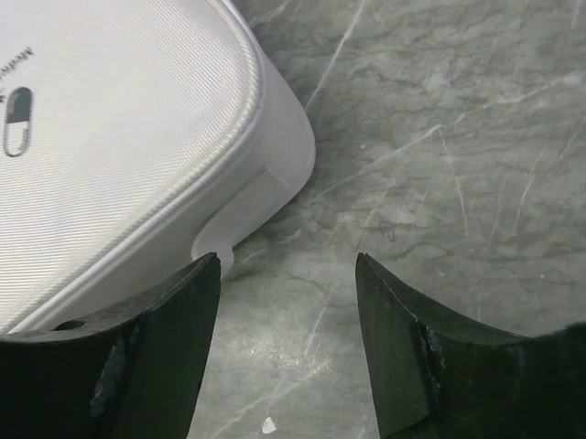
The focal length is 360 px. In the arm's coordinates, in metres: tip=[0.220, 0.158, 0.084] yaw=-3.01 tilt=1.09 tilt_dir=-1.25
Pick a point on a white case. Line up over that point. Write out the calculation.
White case: pixel (156, 136)
Where the gripper would land: (335, 269)
Offset right in the picture ≈ -0.055 m
Offset up in the picture ≈ 0.056 m
Picture right, in the arm's axes = (cos(yaw), sin(yaw)) = (cos(-3.01), sin(-3.01)) = (-0.991, -0.131)
Picture up, in the arm's axes = (-sin(yaw), cos(yaw)) = (0.131, -0.991)
Move = offset right * picture right + offset up * picture up = -0.055 * (-0.991, -0.131) + 0.056 * (0.131, -0.991) = (0.062, -0.048) m
Target = tip + move = (0.220, 0.158) + (0.062, -0.048) = (0.282, 0.110) m
Distance to move = sqrt(0.062^2 + (-0.048)^2) = 0.078 m
Lined up to begin with (within 0.02 m)? 0.078 >= 0.02, so no
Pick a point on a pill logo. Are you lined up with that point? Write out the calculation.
Pill logo: pixel (19, 102)
Where the gripper would land: (335, 269)
Offset right in the picture ≈ -0.150 m
Offset up in the picture ≈ 0.088 m
Picture right, in the arm's axes = (cos(yaw), sin(yaw)) = (cos(-3.01), sin(-3.01)) = (-0.991, -0.131)
Picture up, in the arm's axes = (-sin(yaw), cos(yaw)) = (0.131, -0.991)
Move = offset right * picture right + offset up * picture up = -0.150 * (-0.991, -0.131) + 0.088 * (0.131, -0.991) = (0.160, -0.068) m
Target = tip + move = (0.220, 0.158) + (0.160, -0.068) = (0.380, 0.090) m
Distance to move = sqrt(0.160^2 + (-0.068)^2) = 0.174 m
Lined up (within 0.02 m)? 0.174 >= 0.02, so no
